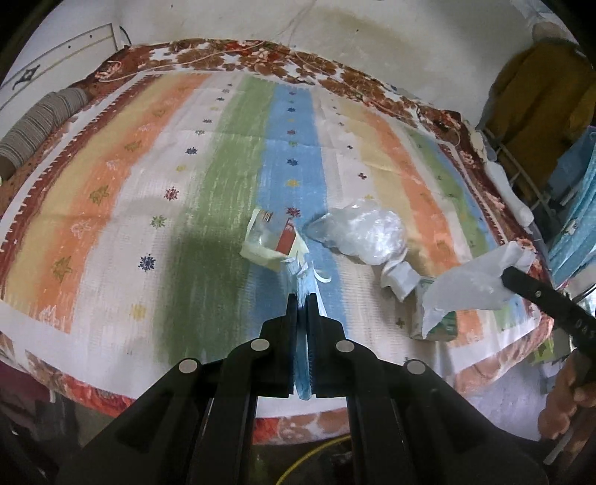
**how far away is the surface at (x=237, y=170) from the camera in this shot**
36 centimetres

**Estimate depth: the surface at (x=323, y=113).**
57 centimetres

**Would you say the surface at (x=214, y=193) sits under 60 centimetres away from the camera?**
yep

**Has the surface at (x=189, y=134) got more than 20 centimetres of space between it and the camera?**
yep

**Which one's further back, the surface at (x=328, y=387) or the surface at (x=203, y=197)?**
the surface at (x=203, y=197)

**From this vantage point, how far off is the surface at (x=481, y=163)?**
86 centimetres

